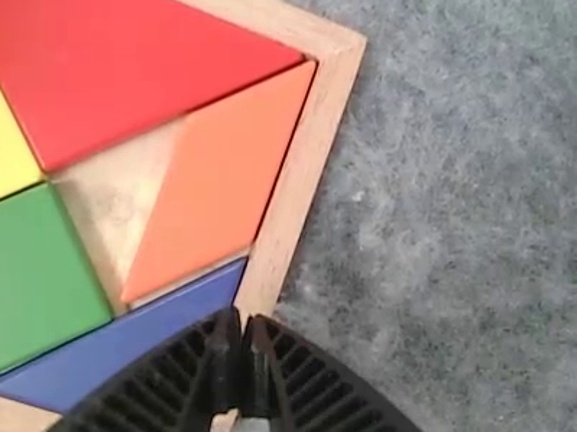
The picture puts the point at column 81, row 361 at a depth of 15 centimeters.
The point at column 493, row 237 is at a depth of 18 centimeters.
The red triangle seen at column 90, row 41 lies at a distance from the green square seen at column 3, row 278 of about 6 centimeters.
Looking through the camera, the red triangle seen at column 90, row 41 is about 15 centimeters away.
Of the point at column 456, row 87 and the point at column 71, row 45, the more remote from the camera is the point at column 456, row 87.
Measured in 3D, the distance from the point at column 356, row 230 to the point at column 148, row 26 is 7 centimeters.
